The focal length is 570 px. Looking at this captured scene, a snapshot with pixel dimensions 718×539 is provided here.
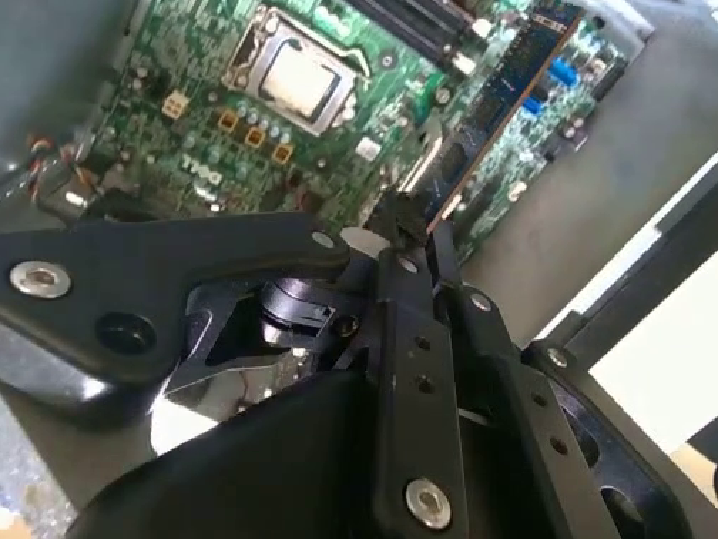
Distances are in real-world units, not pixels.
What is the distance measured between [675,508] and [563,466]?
2.4 centimetres

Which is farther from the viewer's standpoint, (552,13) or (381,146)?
(381,146)

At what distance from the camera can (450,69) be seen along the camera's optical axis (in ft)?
1.02

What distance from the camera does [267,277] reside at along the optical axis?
0.10 meters

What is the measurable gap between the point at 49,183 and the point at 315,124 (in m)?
0.15

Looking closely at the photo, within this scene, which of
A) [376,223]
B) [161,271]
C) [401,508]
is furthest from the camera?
[376,223]

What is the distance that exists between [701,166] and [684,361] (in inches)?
12.91

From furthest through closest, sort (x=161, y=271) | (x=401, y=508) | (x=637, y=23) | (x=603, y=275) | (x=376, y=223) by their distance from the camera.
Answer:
(x=637, y=23), (x=603, y=275), (x=376, y=223), (x=161, y=271), (x=401, y=508)

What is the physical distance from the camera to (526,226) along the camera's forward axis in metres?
0.34

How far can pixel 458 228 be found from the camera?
370 mm

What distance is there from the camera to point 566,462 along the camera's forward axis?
7.8 cm

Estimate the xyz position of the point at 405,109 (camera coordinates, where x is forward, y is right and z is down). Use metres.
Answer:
(0.338, 0.028, -0.097)

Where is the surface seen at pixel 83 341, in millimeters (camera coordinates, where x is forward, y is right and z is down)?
(66, -31, 8)

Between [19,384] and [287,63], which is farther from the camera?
[287,63]

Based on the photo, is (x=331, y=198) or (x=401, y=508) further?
(x=331, y=198)

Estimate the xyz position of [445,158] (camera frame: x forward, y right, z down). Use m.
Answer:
(0.155, 0.024, -0.031)

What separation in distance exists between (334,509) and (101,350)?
32mm

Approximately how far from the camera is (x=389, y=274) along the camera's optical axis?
0.396ft

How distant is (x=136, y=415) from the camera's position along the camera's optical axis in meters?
0.07

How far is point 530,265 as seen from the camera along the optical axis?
0.32m

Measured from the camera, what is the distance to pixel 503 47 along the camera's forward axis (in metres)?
0.32

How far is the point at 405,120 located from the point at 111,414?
29.1 centimetres

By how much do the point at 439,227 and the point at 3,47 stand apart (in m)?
0.18
